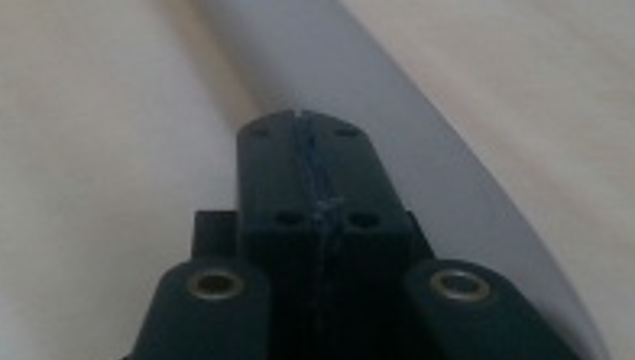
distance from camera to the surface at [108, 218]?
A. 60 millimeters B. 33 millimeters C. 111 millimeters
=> C
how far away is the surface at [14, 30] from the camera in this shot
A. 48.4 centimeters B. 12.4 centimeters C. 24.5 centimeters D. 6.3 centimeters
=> B
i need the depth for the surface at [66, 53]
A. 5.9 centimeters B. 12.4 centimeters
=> B
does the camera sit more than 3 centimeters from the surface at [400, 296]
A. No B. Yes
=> B
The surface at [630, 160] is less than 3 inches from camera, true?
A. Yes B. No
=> B
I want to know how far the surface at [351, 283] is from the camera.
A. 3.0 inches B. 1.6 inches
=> A
